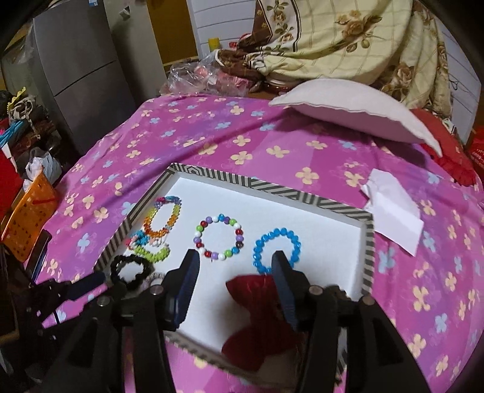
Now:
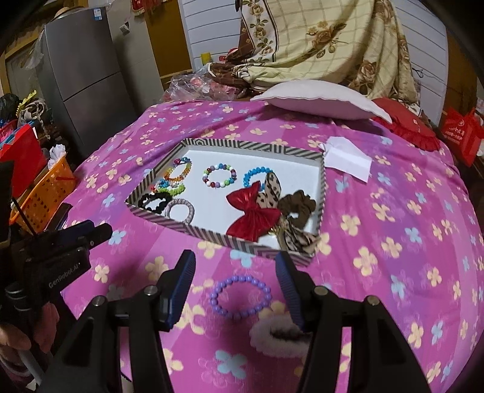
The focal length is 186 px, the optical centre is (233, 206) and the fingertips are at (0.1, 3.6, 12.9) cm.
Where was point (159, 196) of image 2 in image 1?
[136, 259]
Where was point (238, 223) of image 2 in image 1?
[239, 339]
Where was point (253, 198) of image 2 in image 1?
[266, 294]
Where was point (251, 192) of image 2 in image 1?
[263, 283]
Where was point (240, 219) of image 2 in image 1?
[244, 331]
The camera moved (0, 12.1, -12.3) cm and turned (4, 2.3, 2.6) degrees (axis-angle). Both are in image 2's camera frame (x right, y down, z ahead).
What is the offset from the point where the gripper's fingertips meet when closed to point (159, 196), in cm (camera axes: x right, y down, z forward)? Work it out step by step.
Match in image 1: (136, 259)
Lens distortion: too large to triangulate
Estimated depth: about 34.3 cm
Right of the camera: about -14.6 cm
Down from the camera: about -2.1 cm
Offset = (right, down, depth) - fingertips = (-14.6, -2.1, 34.3) - (0.1, 3.6, 12.9) = (-14.7, -5.7, 21.4) cm
If I closed now, would that point be between the fingertips? no
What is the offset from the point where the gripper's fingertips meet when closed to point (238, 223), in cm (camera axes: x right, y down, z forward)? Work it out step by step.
Match in image 1: (239, 339)
Lens distortion: too large to triangulate
Estimated depth: about 27.0 cm
Right of the camera = (x - centre x) * depth / focal length = (238 - 233) * 27.0 / 186 = 0.7 cm
Down from the camera = (y - centre y) * depth / focal length = (223 - 206) * 27.0 / 186 = 2.5 cm
Offset = (right, down, depth) - fingertips = (0.7, 2.5, 27.0) - (0.1, 3.6, 12.9) = (0.6, -1.1, 14.1) cm
If I closed now, would that point be between the fingertips? no
